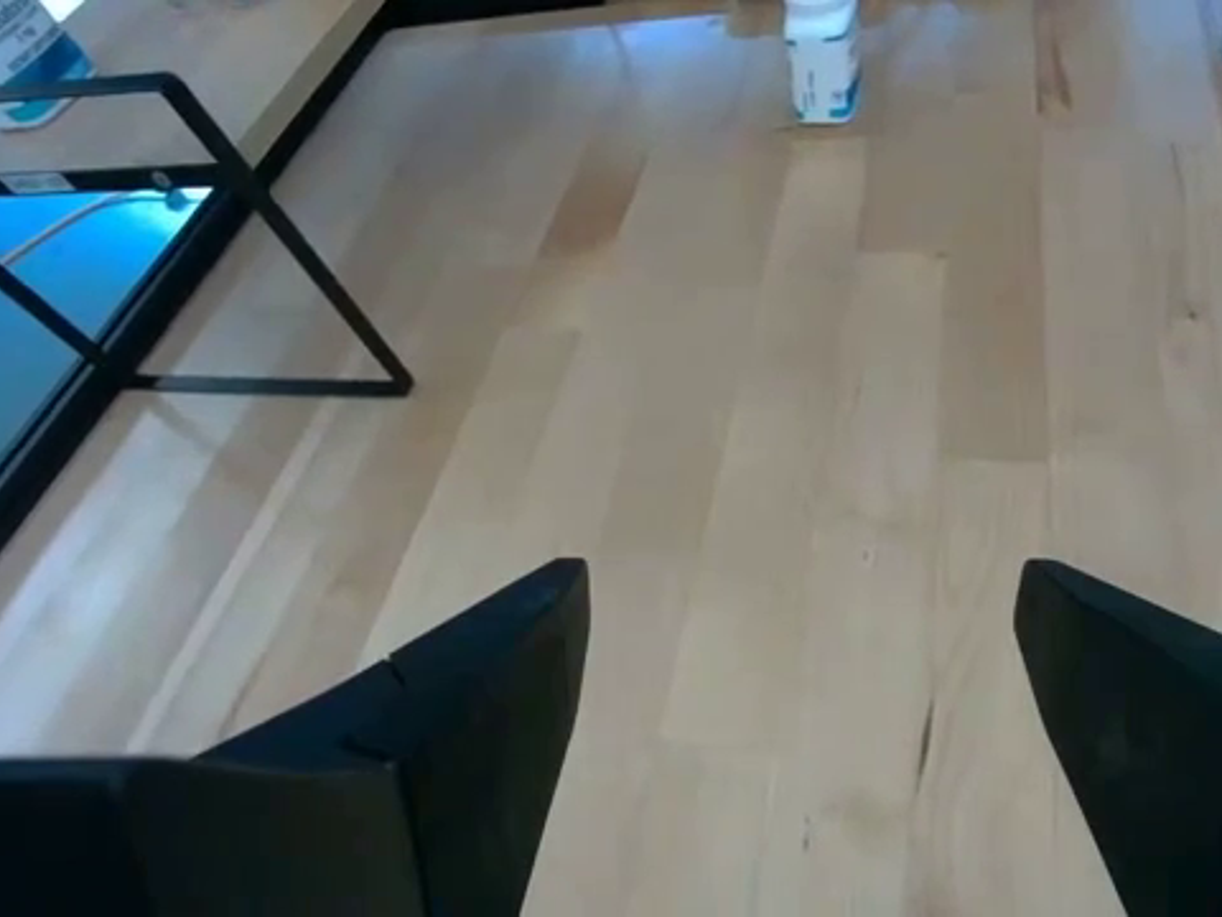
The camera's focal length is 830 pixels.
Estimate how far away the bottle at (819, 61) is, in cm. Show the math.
Real size ≈ 3.7 cm
Opposite edges: (794, 63), (857, 60)
Size in pixels = √((857 - 794)² + (63 - 60)²) = 63 px
Distance = focal length × real size / size in pixels = 830 × 3.7 / 63 = 48.7 cm
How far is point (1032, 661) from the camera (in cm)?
10.1
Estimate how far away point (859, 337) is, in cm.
40.6
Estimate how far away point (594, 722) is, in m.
0.32
